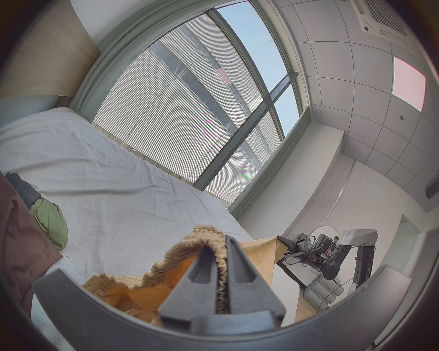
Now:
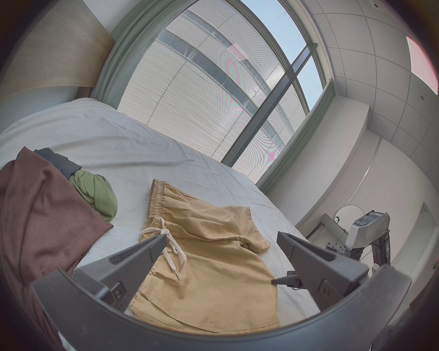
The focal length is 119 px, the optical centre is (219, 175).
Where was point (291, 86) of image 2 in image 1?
[268, 112]
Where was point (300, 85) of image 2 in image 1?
[276, 112]
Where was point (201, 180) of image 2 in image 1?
[161, 208]
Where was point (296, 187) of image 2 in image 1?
[271, 209]
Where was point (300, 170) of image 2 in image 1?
[275, 192]
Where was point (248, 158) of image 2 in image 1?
[223, 180]
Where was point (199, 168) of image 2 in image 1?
[163, 194]
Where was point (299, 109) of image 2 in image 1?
[276, 133]
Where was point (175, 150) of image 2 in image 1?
[142, 173]
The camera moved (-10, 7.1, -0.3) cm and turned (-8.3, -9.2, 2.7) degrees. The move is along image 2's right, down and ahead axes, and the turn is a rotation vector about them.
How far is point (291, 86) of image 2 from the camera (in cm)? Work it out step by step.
In image 1: (268, 112)
Lens distortion: too large to triangulate
Depth: about 131.1 cm
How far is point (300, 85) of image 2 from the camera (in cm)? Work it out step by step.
In image 1: (276, 112)
Lens distortion: too large to triangulate
Depth: about 132.8 cm
